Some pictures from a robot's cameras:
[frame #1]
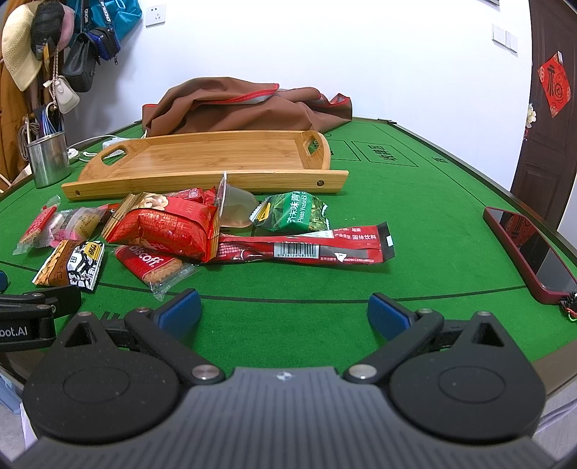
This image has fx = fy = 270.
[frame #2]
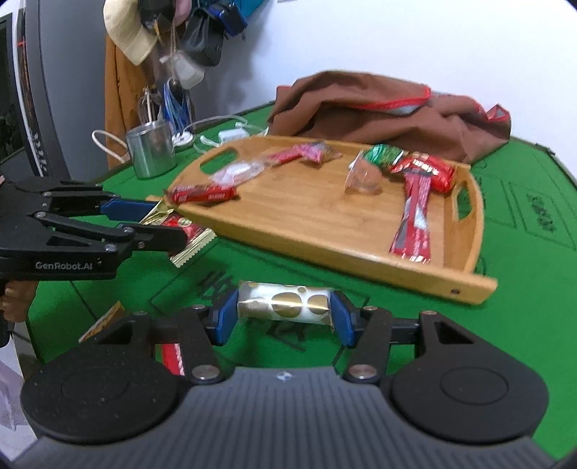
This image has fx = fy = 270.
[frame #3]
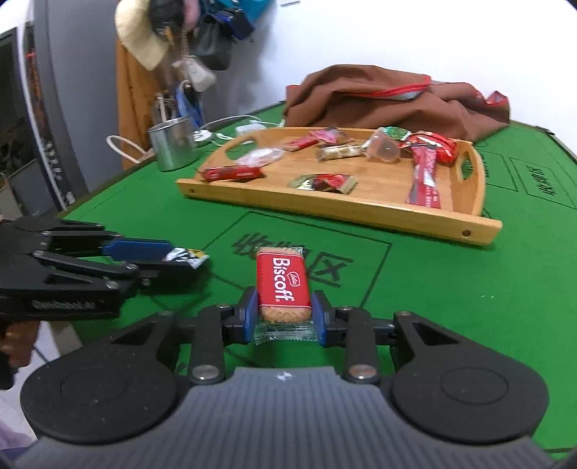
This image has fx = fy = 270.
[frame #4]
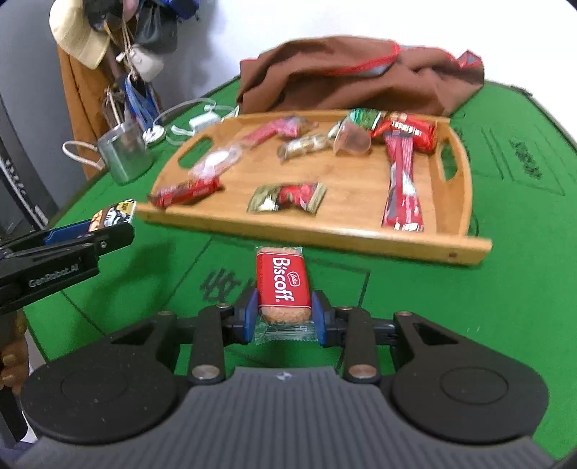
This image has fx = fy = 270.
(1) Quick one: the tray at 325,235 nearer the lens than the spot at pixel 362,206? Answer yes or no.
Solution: yes
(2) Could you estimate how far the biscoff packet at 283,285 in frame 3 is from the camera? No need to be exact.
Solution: around 15 cm
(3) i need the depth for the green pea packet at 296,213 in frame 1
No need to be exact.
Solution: around 23 cm
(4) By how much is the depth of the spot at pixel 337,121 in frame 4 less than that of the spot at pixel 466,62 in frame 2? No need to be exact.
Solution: 15 cm
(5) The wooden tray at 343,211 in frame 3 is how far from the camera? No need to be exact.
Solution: around 24 cm
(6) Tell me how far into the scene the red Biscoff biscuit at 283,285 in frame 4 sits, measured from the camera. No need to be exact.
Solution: around 15 cm
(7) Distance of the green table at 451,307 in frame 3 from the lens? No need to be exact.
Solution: around 16 cm
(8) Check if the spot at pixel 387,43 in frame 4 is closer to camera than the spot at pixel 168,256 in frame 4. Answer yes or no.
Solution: no
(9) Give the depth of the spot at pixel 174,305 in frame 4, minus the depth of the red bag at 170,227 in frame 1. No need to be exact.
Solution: 4 cm
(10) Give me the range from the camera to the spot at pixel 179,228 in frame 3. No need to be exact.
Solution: around 30 cm
